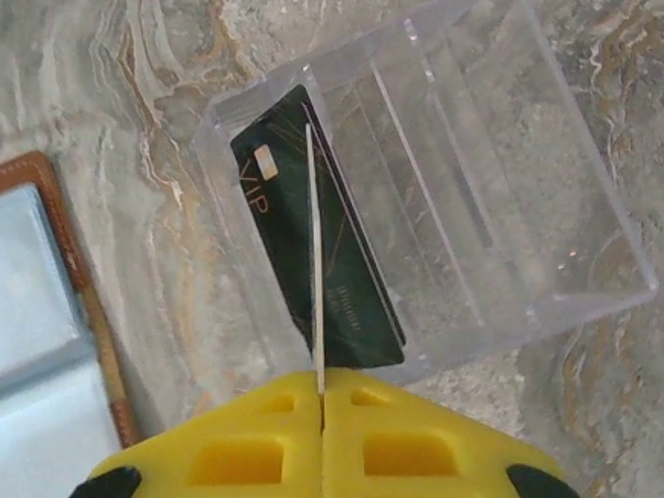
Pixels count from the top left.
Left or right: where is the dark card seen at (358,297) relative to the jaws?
Right, as far as I can tell.

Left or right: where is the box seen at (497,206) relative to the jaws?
Right, as far as I can tell.

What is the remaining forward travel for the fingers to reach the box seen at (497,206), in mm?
131 mm or so.

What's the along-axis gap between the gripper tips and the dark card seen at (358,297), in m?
Close to 0.079 m.

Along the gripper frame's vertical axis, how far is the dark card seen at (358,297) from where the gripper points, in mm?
Go 39 mm down.

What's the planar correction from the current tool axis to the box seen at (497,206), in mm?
Move the gripper 69 mm right and 36 mm down.

